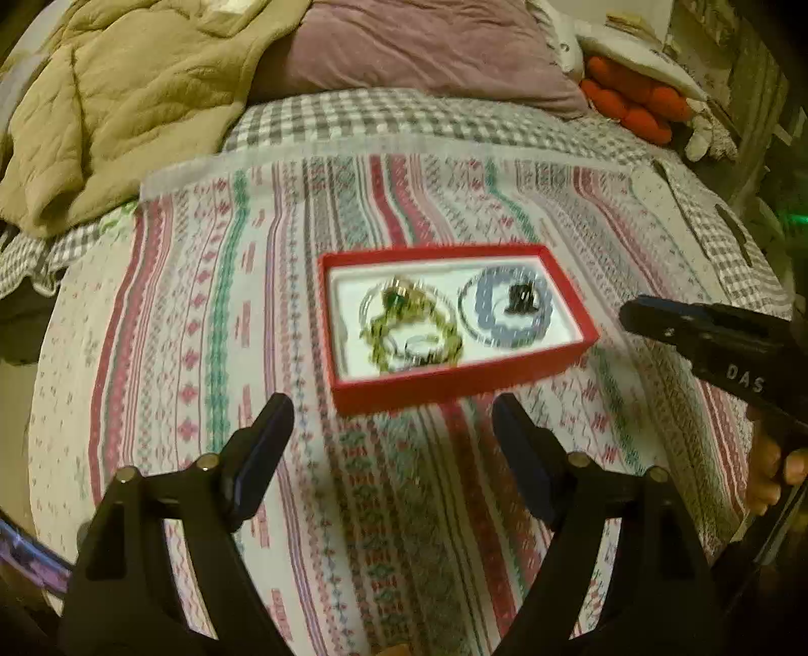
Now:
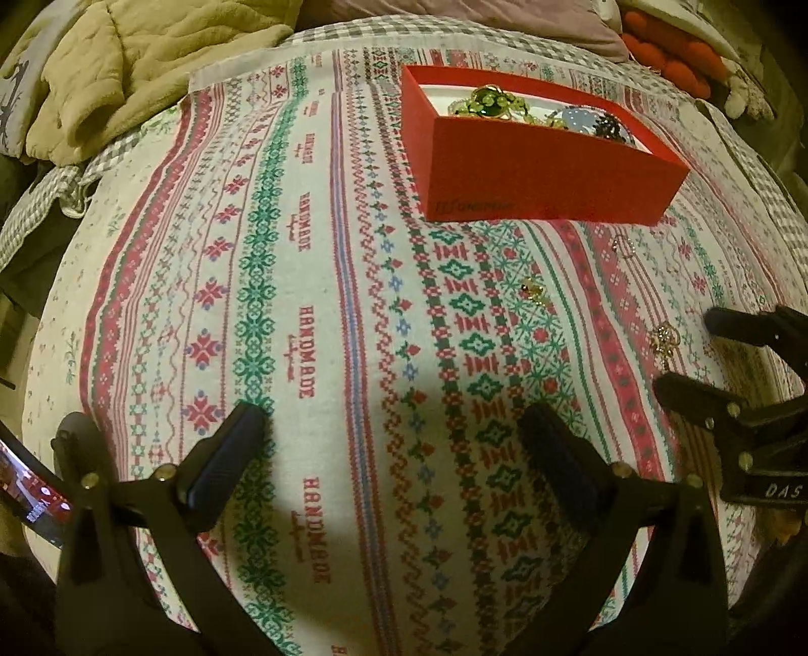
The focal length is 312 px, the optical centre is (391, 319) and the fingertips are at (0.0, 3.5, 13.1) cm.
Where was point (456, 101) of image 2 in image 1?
[370, 291]
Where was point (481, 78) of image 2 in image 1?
[398, 256]
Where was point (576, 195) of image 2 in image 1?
[473, 384]
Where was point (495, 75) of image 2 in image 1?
[412, 251]
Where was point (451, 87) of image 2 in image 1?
[367, 270]
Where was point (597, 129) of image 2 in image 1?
[511, 299]
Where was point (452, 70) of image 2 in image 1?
[369, 252]
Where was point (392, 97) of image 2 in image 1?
[322, 241]
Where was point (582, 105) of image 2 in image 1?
[507, 256]
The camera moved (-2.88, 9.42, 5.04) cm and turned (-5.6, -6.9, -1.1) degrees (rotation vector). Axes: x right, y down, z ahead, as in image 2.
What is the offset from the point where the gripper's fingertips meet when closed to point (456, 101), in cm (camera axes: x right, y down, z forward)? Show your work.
Same point in image 1: (370, 291)
Lens distortion: too large to triangulate
Depth ≈ 15.3 cm
Right of the camera ≈ 4.0 cm
Down from the camera ≈ -13.3 cm
Offset = (right, down, depth) − fingertips = (4.0, -13.3, 15.3) − (0.0, 3.5, 13.1) = (4.0, -16.8, 2.2) cm
Would the fingertips close on that exact spot? no
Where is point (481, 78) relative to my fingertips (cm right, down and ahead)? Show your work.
Same point in image 1: (398, 256)
Lens distortion: too large to triangulate
Depth ≈ 15.3 cm
Right of the camera ≈ 5.9 cm
Down from the camera ≈ -15.8 cm
Offset = (right, down, depth) − fingertips = (5.9, -15.8, 15.3) − (0.0, 3.5, 13.1) = (5.9, -19.3, 2.2) cm
Would the fingertips close on that exact spot? no
